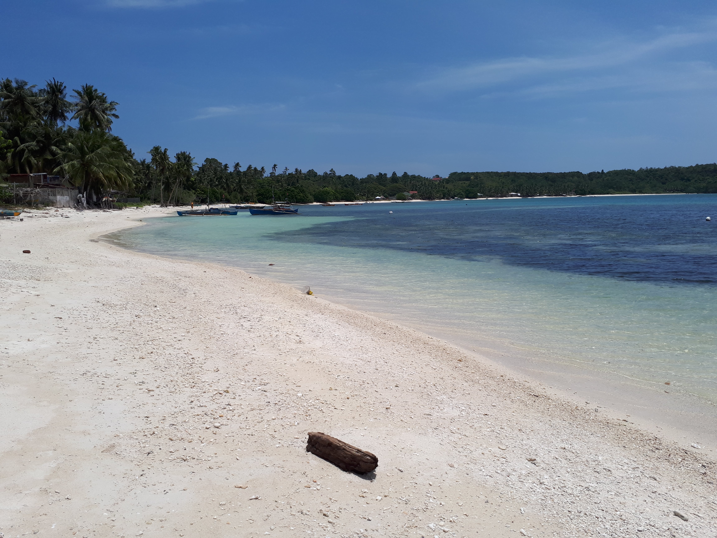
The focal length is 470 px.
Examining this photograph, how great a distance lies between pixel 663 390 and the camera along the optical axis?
599 centimetres

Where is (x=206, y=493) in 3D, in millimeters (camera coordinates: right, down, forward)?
(-1032, 1526, 3227)

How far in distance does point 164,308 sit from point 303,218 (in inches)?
2337

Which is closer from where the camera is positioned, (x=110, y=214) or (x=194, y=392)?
(x=194, y=392)

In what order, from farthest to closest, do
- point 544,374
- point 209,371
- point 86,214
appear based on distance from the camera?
point 86,214 → point 544,374 → point 209,371

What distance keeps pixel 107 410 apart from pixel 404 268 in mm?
14151

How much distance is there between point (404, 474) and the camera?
3682 millimetres

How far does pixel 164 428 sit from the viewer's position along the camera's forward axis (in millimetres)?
4051

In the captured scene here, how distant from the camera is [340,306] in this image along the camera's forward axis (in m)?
10.5

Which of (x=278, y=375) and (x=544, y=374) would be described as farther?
(x=544, y=374)

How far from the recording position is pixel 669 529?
329cm

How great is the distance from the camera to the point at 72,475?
328 cm

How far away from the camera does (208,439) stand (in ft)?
12.9

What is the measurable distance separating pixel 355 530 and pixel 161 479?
1.41m

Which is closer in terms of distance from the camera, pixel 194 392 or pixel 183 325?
pixel 194 392

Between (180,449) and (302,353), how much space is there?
2.75 meters

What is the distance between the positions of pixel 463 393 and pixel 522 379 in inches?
46.7

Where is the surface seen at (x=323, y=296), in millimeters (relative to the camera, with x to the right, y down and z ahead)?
(-888, 707, 12000)

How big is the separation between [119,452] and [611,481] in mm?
3903

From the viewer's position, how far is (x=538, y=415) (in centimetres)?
512

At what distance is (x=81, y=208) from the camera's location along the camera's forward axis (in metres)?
52.8

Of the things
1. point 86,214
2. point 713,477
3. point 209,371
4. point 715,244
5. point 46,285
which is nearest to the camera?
point 713,477

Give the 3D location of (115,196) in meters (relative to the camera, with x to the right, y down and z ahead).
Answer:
(-39.23, -11.66, 76.62)
